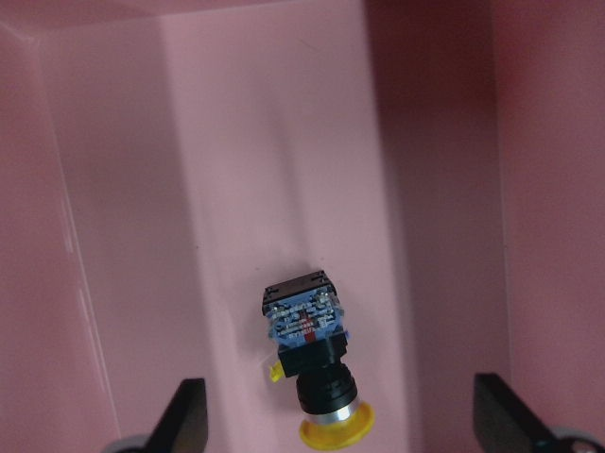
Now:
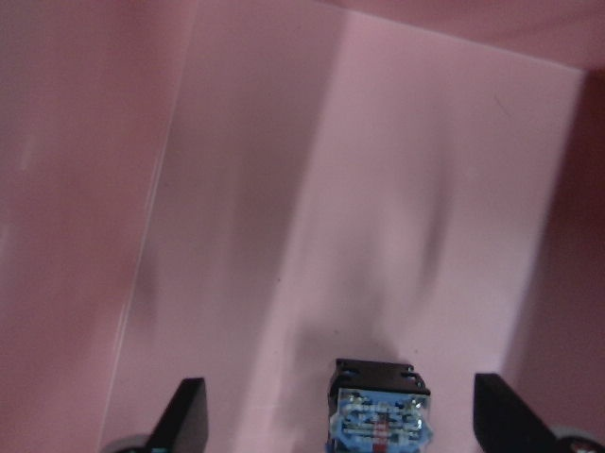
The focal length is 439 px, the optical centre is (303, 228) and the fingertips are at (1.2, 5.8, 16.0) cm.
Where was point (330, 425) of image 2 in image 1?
[268, 335]
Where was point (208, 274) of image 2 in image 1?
[141, 265]
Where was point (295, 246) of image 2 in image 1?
[198, 217]
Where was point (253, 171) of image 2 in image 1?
[141, 173]
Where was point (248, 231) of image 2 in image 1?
[157, 220]
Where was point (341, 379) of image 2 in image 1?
[265, 299]
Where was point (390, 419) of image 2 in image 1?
[308, 312]
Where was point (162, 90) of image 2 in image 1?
[39, 139]
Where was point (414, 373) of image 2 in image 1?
[322, 274]
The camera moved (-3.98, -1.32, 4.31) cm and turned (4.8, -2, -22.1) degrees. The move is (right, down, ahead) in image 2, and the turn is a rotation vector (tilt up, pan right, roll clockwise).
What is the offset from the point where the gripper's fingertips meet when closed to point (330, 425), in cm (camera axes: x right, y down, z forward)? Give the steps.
Same point in image 1: (268, 335)
Lens distortion: small
Without the rotation = (268, 335) rotated by (-4.8, 2, 22.1) degrees = (237, 355)
Shift in x = 237 - 330 = -93 px
Pixels from centre = 237 - 303 = -66 px
Depth = (focal length · move right - pixels from centre · move ahead) / shift = (439 · (-3.98) - (-66) · 4.31) / (-93) = (-1747.22 - (-284.46)) / (-93) = -1462.76 / (-93) = 15.7 cm
Right of the camera = (x - centre x) · depth / focal length = (330 - 303) · 15.7 / 439 = 1.0 cm
Down from the camera = (y - centre y) · depth / focal length = (425 - 228) · 15.7 / 439 = 7.0 cm
From the fingertips = (right, down, depth) - fingertips = (1.0, 7.0, 15.7) - (1.2, 5.8, 16.0) = (-0.2, 1.2, -0.3) cm
Would the fingertips close on that exact spot? maybe
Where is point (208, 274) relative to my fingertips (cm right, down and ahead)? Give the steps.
Same point in image 1: (141, 265)
Lens distortion: small
Without the rotation = (141, 265) rotated by (-4.8, 2, 22.1) degrees = (148, 240)
Shift in x = 148 - 208 = -60 px
Pixels from centre = 148 - 303 = -155 px
Depth = (focal length · move right - pixels from centre · move ahead) / shift = (439 · (-3.98) - (-155) · 4.31) / (-60) = (-1747.22 - (-668.05)) / (-60) = -1079.17 / (-60) = 18.0 cm
Right of the camera = (x - centre x) · depth / focal length = (208 - 303) · 18.0 / 439 = -3.9 cm
Down from the camera = (y - centre y) · depth / focal length = (274 - 228) · 18.0 / 439 = 1.9 cm
From the fingertips = (right, down, depth) - fingertips = (-3.9, 1.9, 18.0) - (1.2, 5.8, 16.0) = (-5.1, -3.9, 2.0) cm
Would the fingertips close on that exact spot? no
